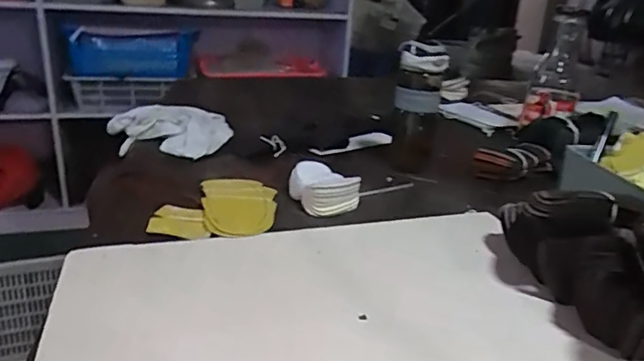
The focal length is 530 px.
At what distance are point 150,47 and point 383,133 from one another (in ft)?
4.483

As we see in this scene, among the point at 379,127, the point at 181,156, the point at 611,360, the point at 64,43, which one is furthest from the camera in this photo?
the point at 64,43

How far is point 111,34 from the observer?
211.7 cm

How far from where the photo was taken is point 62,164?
222.1cm

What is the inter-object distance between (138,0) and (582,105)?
5.407 ft

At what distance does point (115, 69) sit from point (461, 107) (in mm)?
1440

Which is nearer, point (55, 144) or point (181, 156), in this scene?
point (181, 156)

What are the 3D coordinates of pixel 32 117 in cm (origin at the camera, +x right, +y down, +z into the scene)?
(-116.8, -25.5, 214.2)

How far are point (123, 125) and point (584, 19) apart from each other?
3.434 ft

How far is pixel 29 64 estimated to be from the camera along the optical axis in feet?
7.328

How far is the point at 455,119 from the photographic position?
1.402 meters

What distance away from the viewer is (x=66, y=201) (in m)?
2.268

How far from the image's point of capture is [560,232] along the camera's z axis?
589mm

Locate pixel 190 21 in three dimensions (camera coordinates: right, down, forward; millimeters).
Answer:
(-531, -641, 2138)

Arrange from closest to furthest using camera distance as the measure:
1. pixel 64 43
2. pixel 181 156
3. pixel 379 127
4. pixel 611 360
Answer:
pixel 611 360 < pixel 181 156 < pixel 379 127 < pixel 64 43

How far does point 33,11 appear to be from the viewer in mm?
2011

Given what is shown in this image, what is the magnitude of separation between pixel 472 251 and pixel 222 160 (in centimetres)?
47.5

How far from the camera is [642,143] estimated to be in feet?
2.744

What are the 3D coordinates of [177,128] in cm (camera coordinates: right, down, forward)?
(-29.6, -10.5, 108.4)

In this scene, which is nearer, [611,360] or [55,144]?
[611,360]

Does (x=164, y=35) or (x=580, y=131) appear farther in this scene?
(x=164, y=35)

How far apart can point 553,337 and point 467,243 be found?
0.649 ft

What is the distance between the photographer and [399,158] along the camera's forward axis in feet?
3.595
